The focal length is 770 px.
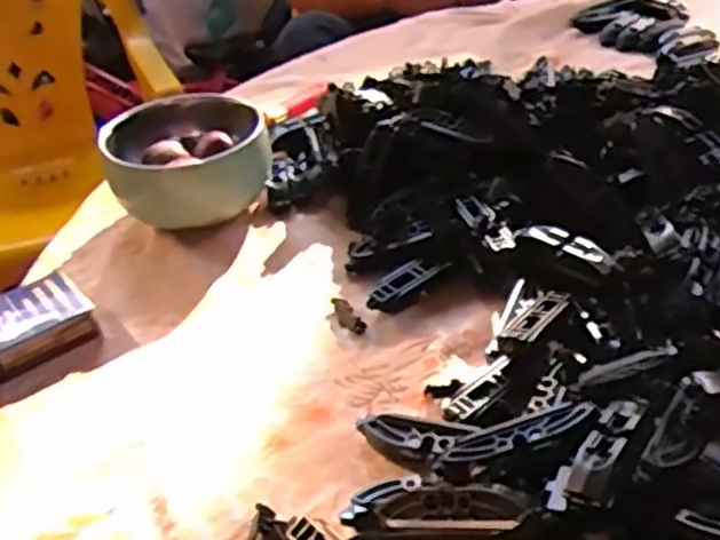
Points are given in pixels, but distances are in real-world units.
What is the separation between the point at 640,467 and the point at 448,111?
32.7 centimetres

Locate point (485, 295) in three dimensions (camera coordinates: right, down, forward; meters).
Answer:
(0.081, 0.017, 0.494)

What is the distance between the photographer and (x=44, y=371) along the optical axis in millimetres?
468

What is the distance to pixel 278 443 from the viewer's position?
0.416 meters

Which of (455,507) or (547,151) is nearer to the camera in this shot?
(455,507)

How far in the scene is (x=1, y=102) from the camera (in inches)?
62.26

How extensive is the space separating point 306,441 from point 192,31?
1882mm

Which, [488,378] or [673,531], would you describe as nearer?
[673,531]

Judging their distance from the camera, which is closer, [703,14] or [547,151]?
[547,151]

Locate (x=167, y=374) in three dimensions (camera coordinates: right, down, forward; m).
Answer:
(-0.114, 0.062, 0.459)

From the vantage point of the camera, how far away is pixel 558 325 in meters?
0.453

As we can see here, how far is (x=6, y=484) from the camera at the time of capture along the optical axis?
404mm

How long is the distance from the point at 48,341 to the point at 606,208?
37.2 centimetres

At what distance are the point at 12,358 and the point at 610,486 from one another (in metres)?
0.349

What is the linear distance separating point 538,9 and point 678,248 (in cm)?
53.6

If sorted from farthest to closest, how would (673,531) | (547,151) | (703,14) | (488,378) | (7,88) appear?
(7,88)
(703,14)
(547,151)
(488,378)
(673,531)

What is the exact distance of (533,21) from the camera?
0.870 m

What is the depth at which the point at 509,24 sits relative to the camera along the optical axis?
868 mm

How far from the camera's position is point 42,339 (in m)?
0.475

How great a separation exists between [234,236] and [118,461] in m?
0.210

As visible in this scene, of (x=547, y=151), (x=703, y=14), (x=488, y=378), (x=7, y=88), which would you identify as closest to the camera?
(x=488, y=378)

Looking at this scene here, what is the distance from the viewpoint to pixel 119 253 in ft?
1.861

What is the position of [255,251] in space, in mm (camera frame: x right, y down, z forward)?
(-75, -14, 554)
